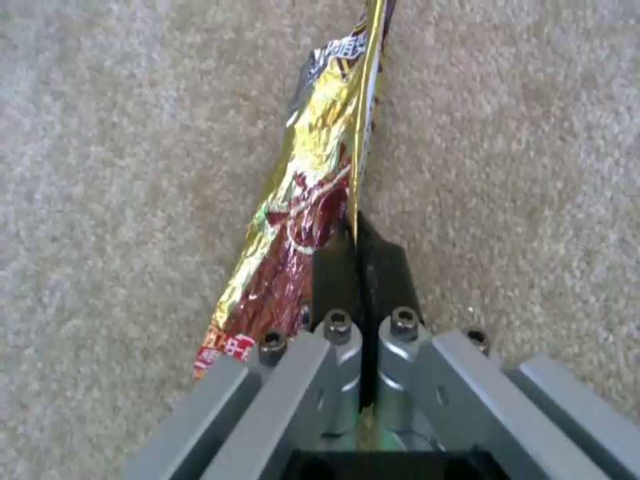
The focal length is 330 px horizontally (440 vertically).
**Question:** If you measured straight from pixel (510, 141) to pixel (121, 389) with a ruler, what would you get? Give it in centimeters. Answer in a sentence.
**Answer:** They're about 18.9 centimetres apart.

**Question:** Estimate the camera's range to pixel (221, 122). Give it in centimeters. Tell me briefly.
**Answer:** Depth: 15.9 centimetres.

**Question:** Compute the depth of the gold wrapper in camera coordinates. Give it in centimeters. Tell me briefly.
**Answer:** Roughly 13.7 centimetres.

